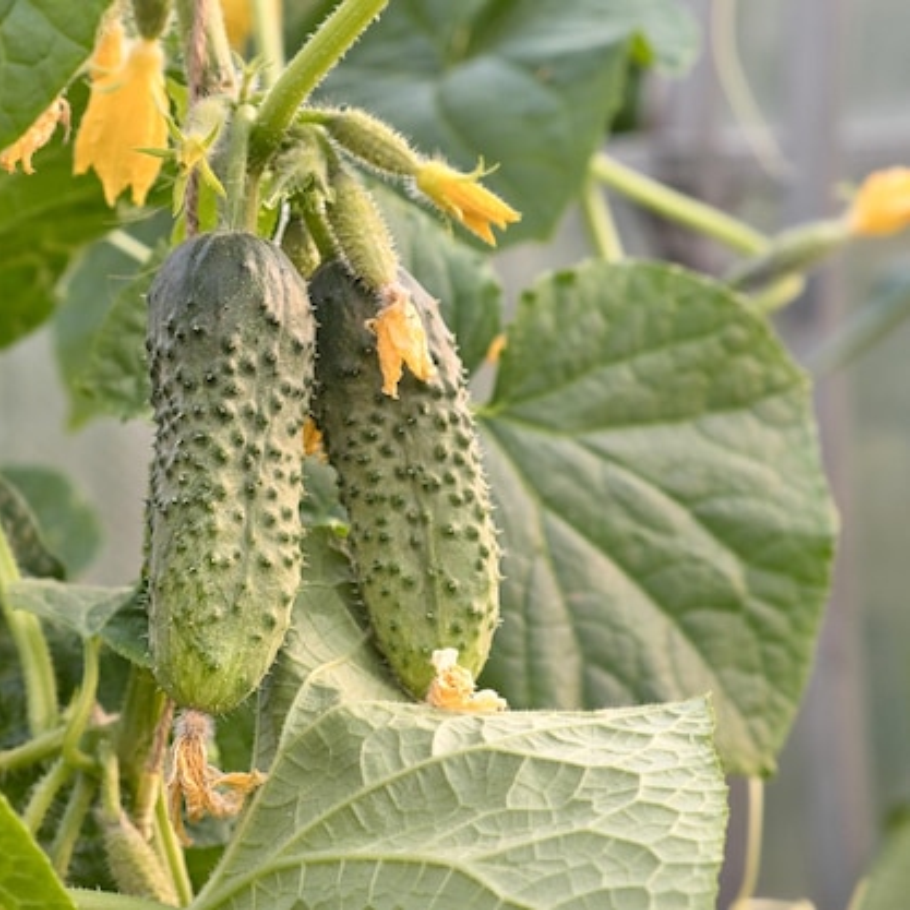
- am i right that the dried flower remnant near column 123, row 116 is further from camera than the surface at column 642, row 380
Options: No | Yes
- No
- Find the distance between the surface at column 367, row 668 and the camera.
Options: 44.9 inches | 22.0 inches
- 22.0 inches
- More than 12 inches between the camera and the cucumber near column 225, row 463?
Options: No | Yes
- Yes
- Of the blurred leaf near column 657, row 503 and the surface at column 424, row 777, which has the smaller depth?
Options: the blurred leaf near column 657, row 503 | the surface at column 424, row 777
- the surface at column 424, row 777
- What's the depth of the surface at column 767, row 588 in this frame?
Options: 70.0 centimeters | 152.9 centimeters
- 70.0 centimeters
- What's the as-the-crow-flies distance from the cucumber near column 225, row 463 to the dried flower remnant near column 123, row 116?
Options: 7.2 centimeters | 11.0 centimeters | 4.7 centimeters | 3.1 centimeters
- 7.2 centimeters
